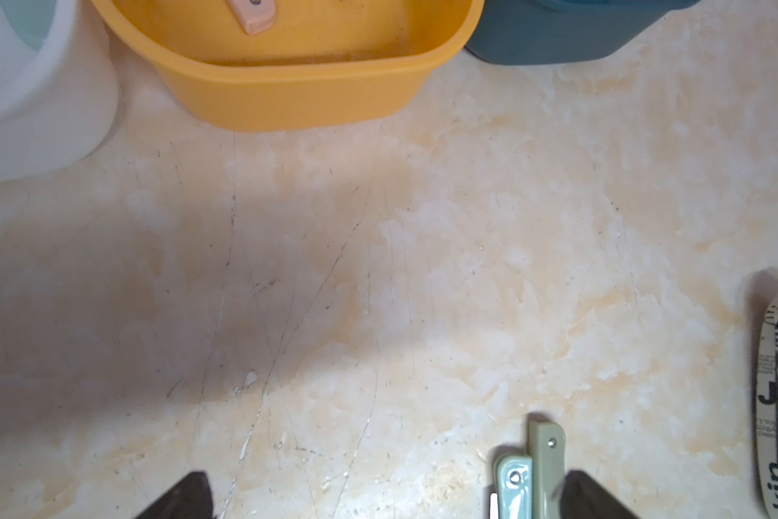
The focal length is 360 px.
the yellow bin at column 358, row 75 forward separation from the jaw tips along the approach axis	11cm
in-hand camera vertical offset from the gripper axis to the yellow bin at column 358, row 75	9cm up
required end effector move to reach the white bin at column 19, row 109	12cm left, 8cm up and 7cm forward
lateral move to align with the yellow bin at column 358, row 75	1cm left
